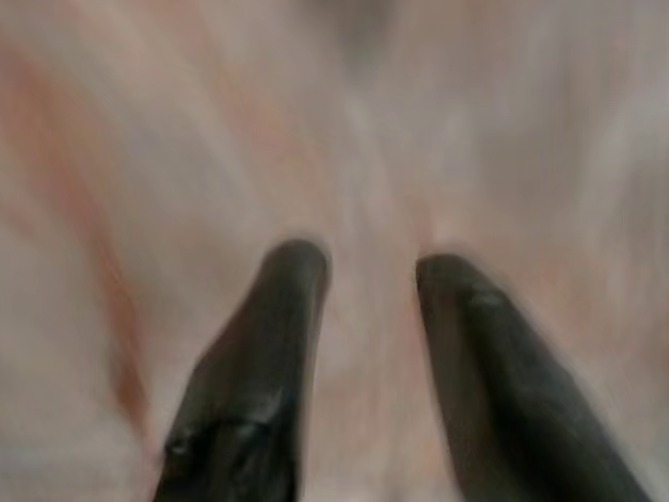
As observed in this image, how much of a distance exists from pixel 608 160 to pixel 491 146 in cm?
7.0

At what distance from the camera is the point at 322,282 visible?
0.097 metres

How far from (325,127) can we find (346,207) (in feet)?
0.135

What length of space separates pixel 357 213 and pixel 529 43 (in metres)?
0.089

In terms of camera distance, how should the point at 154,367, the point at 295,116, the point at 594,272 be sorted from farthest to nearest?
the point at 594,272 → the point at 154,367 → the point at 295,116

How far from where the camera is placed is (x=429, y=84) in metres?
0.149

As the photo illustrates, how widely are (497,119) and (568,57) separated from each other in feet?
0.102

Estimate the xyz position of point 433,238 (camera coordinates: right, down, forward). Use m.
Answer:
(0.049, -0.006, 0.213)

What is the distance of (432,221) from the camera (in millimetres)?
204

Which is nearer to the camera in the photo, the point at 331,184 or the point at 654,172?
the point at 331,184

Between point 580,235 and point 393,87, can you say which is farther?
point 580,235

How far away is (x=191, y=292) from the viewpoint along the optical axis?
0.202 meters

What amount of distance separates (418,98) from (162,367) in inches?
7.75

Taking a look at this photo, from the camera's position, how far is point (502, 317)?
0.067 metres

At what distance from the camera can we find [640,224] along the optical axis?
0.257 meters

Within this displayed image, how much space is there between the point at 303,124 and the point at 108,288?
0.372 ft

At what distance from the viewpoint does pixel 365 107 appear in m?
0.149

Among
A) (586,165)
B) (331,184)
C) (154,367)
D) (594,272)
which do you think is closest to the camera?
(331,184)

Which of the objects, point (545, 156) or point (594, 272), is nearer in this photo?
point (545, 156)

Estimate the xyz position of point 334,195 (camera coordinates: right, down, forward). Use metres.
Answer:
(0.000, -0.023, 0.178)

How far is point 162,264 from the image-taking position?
0.605ft

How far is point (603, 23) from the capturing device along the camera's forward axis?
0.484ft

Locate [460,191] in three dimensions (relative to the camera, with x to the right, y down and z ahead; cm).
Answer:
(5.6, -2.7, 19.3)
